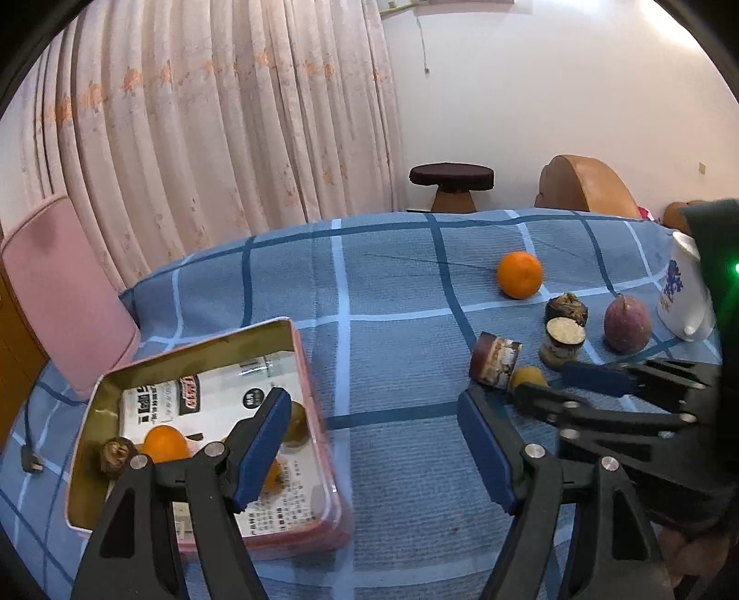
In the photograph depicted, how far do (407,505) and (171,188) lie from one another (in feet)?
3.697

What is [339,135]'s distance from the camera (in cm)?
149.6

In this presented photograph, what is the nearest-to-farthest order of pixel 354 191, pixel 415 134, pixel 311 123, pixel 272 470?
pixel 272 470
pixel 311 123
pixel 354 191
pixel 415 134

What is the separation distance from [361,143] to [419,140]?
26.74 inches

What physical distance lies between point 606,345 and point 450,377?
0.513 feet

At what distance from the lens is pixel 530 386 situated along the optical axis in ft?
0.463

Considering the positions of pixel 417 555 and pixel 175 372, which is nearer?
pixel 417 555

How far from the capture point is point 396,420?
17.6 centimetres

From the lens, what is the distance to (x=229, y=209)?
1.012 metres

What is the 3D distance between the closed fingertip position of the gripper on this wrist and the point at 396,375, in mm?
78

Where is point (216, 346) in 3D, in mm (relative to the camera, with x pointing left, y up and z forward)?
(121, -22, 196)

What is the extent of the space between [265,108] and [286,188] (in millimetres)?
413

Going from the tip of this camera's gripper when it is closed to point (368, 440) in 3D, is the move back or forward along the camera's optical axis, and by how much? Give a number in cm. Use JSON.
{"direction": "forward", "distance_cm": 3.7}

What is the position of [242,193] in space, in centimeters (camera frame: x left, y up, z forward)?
(55.9, 54.0, 105.4)

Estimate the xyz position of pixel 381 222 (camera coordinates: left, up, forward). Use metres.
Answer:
(-0.011, 0.105, 0.297)

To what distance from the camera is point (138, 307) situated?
0.989 feet

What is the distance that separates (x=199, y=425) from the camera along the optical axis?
18.0cm

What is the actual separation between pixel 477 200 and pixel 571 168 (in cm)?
134.2

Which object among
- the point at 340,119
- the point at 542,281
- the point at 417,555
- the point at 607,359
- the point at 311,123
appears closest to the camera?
the point at 417,555

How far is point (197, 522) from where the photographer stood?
43mm

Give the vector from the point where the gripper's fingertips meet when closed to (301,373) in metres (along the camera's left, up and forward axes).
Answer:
(0.040, 0.003, 0.027)

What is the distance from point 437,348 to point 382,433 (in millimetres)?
86

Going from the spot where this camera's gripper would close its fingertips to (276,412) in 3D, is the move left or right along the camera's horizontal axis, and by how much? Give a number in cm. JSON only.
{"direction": "left", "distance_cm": 3.6}

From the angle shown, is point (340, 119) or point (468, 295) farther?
point (340, 119)

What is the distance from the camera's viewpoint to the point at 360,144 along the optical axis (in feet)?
5.651

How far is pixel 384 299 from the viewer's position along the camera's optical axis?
0.277m

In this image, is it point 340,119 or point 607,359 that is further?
point 340,119
